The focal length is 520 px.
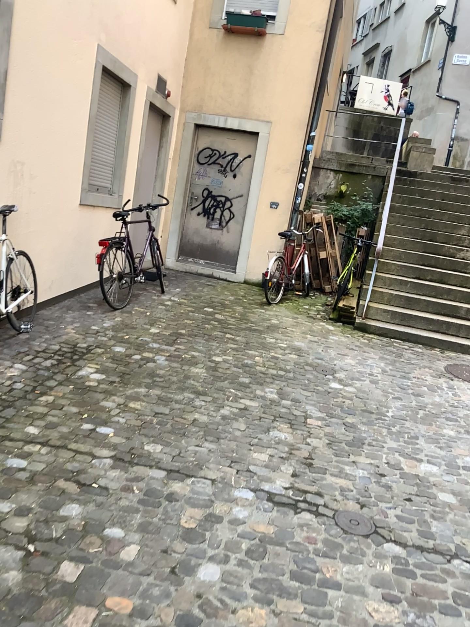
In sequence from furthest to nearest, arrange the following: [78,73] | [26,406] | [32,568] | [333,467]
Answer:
[78,73], [26,406], [333,467], [32,568]

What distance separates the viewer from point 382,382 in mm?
4480

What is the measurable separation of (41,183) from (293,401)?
284 centimetres

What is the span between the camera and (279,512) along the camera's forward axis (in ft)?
8.11

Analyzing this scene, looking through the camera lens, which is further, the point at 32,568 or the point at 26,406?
the point at 26,406

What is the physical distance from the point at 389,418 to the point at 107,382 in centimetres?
203

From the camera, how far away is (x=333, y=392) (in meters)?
4.12

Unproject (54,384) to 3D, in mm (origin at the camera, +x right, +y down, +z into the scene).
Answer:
(-1218, 526, 3525)

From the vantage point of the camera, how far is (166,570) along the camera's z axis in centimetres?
203

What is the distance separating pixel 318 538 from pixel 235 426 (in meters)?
1.09

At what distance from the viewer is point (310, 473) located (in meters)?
2.86

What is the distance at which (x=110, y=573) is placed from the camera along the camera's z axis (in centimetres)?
199

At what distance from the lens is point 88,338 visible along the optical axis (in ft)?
14.8

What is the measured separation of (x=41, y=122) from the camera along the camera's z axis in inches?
171

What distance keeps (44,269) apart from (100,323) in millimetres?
727

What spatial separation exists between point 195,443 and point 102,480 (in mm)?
634

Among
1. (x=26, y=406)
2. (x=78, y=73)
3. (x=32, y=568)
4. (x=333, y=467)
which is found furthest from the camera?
(x=78, y=73)

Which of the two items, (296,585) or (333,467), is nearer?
(296,585)

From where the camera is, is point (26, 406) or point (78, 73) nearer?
point (26, 406)

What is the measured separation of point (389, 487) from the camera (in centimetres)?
282

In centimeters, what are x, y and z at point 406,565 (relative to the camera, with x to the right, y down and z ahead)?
(74, 111, 223)

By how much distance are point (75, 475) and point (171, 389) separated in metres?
1.26

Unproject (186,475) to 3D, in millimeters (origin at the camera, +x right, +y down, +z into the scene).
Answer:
(-246, 863, 2672)
